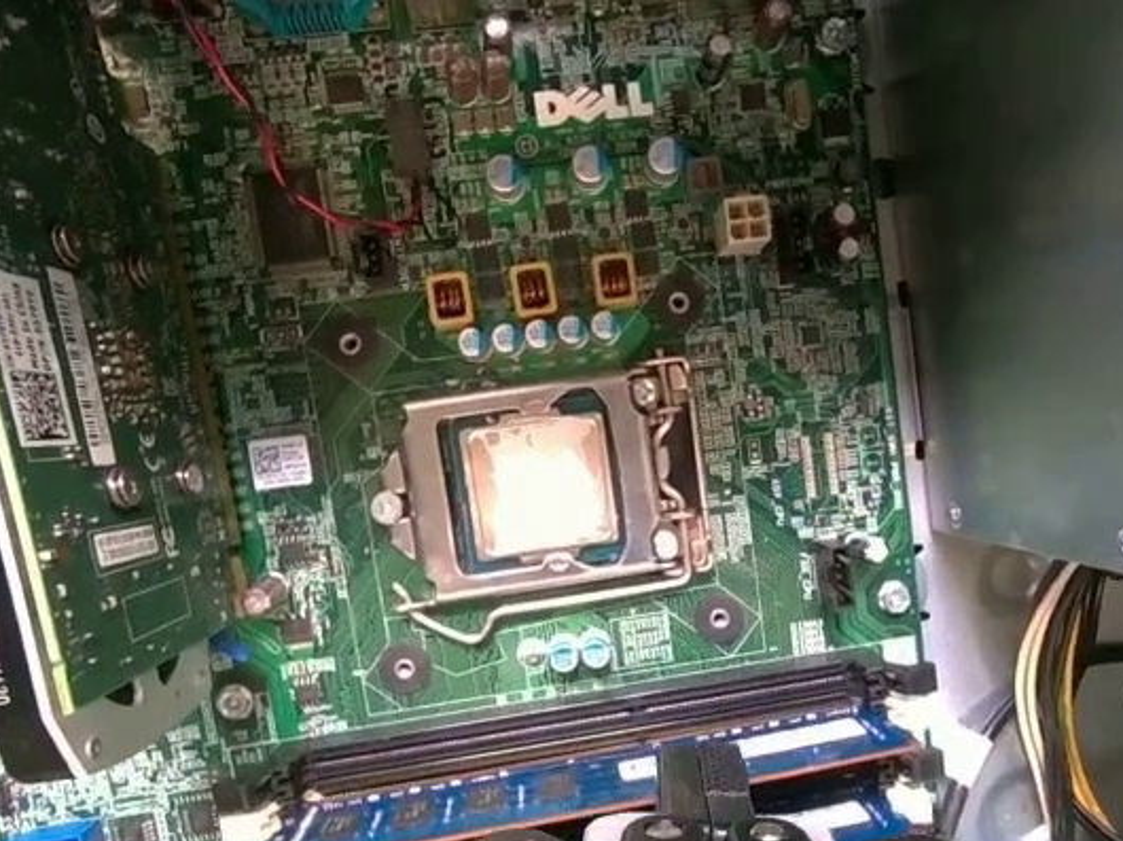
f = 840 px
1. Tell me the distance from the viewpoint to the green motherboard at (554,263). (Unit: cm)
18.9 cm
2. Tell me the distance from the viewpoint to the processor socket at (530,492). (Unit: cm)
18.9 cm
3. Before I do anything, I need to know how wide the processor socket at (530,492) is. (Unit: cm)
5.1 cm
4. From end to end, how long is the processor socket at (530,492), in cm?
7.2 cm
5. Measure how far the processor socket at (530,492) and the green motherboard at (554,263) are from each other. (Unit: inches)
2.0 in
